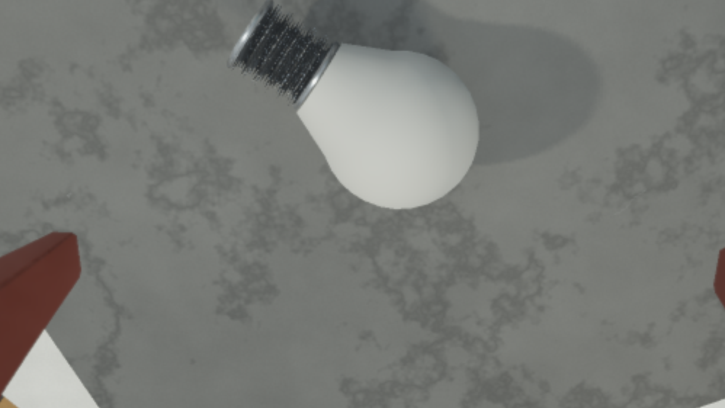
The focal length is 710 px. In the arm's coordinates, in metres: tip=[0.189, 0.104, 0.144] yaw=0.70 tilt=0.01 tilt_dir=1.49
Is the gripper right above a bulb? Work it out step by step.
Bulb: at (369, 109)
Going straight down, the gripper lands at: (399, 97)
Gap right in the picture ≈ -0.009 m
Gap up in the picture ≈ -0.004 m
Picture right, in the arm's axes = (cos(yaw), sin(yaw)) = (cos(0.70), sin(0.70)) = (0.765, 0.644)
Picture up, in the arm's axes = (-sin(yaw), cos(yaw)) = (-0.644, 0.765)
Move = gap right · picture right + gap up · picture up = -0.009 · (0.765, 0.644) + (-0.004) · (-0.644, 0.765) = (-0.004, -0.009) m
Target = tip + move = (0.189, 0.104) + (-0.004, -0.009) = (0.185, 0.095) m
Length of the move = √((-0.004)² + (-0.009)²) = 0.010 m
Lined up (within 0.02 m)? 0.010 < 0.02, so yes
